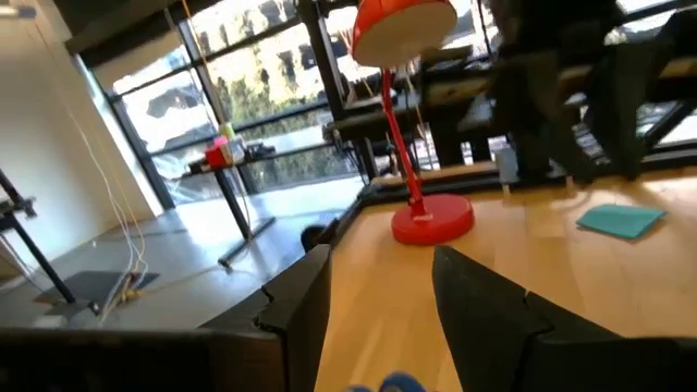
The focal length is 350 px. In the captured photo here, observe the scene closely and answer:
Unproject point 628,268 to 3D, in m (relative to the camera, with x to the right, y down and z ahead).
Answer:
(0.324, 0.081, 0.407)

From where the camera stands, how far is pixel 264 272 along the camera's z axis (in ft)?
8.00

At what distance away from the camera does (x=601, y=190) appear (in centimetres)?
57.9

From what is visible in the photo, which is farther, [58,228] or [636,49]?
[58,228]

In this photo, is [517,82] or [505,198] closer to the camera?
[517,82]

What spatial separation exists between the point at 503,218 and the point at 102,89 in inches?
188.86

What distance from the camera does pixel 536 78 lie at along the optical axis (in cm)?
21.3

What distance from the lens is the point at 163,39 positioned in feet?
11.54

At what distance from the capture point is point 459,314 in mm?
86

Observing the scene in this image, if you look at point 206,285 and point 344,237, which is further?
point 206,285

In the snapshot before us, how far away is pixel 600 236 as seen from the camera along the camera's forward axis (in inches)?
18.59

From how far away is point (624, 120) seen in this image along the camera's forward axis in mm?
207

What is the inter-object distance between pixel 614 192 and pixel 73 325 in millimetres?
3307

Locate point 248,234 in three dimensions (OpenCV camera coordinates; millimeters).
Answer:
(-890, 308, 3058)

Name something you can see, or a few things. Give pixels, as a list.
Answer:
- blue handles (388, 383)

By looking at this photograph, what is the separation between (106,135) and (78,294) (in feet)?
6.24

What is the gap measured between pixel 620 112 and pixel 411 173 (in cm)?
42.4

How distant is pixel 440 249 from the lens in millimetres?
102
